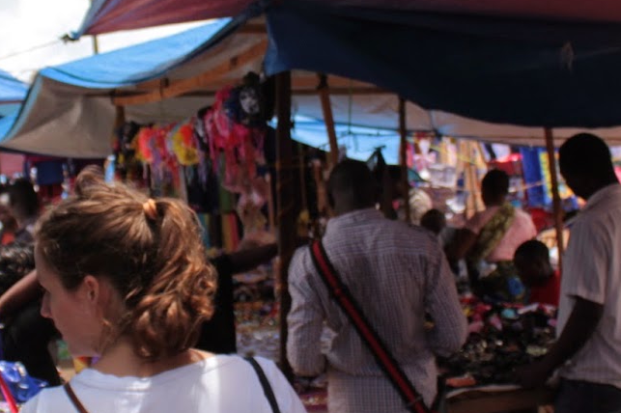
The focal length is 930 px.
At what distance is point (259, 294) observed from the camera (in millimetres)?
7350

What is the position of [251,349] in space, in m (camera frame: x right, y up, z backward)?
(-0.37, -0.87, -5.70)

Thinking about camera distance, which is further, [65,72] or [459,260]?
[459,260]

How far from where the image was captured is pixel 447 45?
14.5 ft

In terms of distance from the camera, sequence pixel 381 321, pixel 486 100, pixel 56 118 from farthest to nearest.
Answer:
1. pixel 56 118
2. pixel 486 100
3. pixel 381 321

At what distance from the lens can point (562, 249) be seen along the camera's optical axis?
252 inches

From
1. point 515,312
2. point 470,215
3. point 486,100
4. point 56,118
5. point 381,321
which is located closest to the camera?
point 381,321

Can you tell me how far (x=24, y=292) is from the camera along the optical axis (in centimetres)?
403

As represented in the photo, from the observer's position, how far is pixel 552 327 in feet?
18.8

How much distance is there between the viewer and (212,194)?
6.18m

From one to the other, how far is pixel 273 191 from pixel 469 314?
1729 millimetres

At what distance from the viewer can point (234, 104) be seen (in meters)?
4.94

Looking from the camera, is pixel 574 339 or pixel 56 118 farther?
pixel 56 118

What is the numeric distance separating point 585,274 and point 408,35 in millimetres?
1317

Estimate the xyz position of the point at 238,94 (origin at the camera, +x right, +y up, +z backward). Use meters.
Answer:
(-0.39, 0.60, -4.89)

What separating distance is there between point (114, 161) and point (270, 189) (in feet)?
7.82

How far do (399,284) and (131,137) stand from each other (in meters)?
3.52

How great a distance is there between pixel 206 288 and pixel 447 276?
236cm

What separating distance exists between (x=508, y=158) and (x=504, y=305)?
884 centimetres

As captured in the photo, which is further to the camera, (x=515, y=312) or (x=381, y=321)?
(x=515, y=312)

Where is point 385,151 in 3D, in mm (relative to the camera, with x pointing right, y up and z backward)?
(872, 663, -11137)

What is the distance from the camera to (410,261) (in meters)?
3.80

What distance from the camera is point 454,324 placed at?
3.88 m
